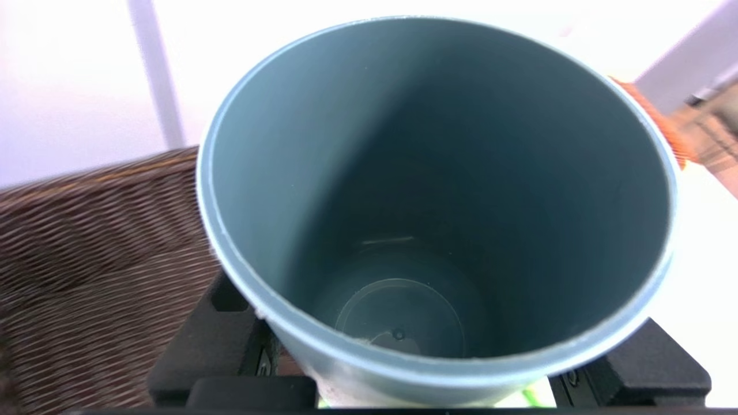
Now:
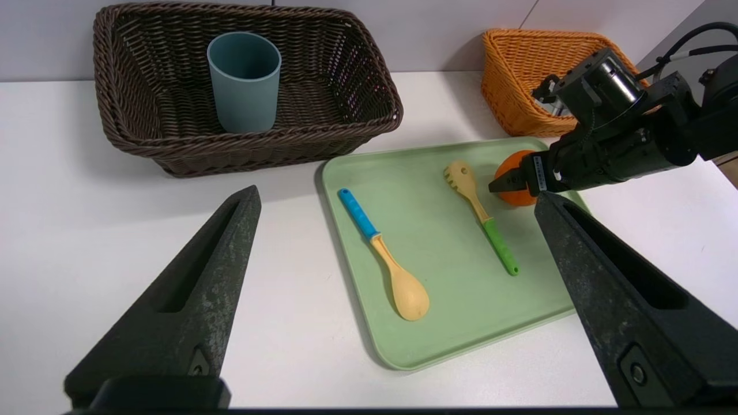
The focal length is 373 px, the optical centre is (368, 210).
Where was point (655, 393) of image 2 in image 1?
on the gripper
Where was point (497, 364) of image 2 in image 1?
out of view
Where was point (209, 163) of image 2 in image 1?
out of view
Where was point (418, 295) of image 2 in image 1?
out of view
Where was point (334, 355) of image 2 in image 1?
out of view
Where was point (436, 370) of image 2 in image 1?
out of view
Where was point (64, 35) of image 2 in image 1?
out of view
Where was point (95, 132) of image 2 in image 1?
out of view
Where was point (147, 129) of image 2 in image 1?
out of view
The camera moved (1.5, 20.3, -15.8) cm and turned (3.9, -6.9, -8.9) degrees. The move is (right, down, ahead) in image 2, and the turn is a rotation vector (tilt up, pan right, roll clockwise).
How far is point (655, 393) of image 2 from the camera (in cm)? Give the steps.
Match in image 1: it moves with the camera, so can't triangulate
Depth by eye: about 7.3 cm
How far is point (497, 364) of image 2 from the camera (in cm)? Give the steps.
Match in image 1: out of view, so can't triangulate
Depth by eye: about 40.8 cm
